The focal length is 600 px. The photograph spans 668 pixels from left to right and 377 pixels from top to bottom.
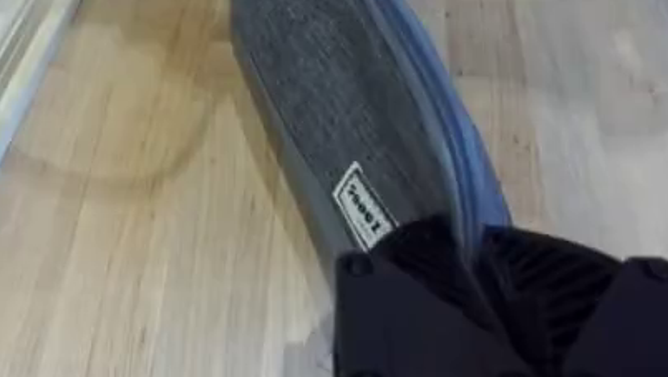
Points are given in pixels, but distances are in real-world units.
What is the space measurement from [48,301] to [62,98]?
0.107m

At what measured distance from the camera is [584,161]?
1.049ft

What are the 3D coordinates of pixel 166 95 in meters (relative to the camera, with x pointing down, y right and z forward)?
(-0.049, -0.088, 0.316)

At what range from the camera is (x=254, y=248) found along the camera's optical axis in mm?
284

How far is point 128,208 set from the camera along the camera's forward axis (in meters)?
0.287

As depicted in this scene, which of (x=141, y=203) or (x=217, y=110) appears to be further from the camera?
(x=217, y=110)

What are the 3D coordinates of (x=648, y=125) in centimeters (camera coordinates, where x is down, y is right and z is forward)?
(-3.5, 17.3, 33.4)

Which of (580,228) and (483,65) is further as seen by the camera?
(483,65)

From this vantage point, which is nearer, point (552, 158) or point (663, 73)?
point (552, 158)

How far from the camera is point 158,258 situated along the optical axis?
0.912 ft

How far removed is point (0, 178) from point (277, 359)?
15.9cm

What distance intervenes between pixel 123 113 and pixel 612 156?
25.8 centimetres

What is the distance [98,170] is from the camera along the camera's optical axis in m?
0.295

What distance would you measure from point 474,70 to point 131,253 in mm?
207

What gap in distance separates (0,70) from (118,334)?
146mm

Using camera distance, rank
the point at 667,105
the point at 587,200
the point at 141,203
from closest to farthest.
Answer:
the point at 141,203
the point at 587,200
the point at 667,105

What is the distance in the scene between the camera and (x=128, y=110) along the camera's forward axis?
1.019 ft

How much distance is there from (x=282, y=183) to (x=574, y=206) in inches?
5.82

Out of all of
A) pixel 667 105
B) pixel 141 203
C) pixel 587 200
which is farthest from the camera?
pixel 667 105

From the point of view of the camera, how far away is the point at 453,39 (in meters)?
0.349

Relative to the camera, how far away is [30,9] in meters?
0.314

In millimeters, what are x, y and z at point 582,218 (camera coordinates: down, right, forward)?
(15, 125, 305)

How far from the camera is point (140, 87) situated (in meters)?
0.317
